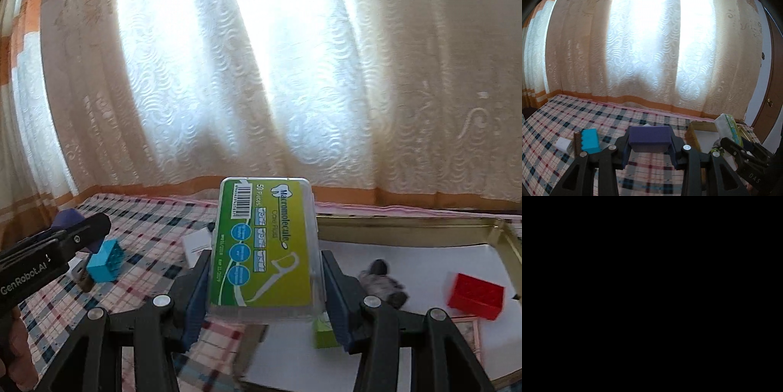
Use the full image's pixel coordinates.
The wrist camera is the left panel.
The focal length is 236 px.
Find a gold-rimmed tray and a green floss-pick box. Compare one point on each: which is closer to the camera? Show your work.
Gold-rimmed tray: at (407, 222), depth ≈ 23.8 cm
Green floss-pick box: at (264, 249), depth ≈ 10.5 cm
Comparison: 10.5 < 23.8
Closer: green floss-pick box
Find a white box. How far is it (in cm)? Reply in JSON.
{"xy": [195, 243], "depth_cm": 29.8}
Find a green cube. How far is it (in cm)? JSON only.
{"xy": [323, 333], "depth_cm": 15.6}
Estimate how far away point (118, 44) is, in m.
0.323
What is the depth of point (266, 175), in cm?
39.6
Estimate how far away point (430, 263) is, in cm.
21.7
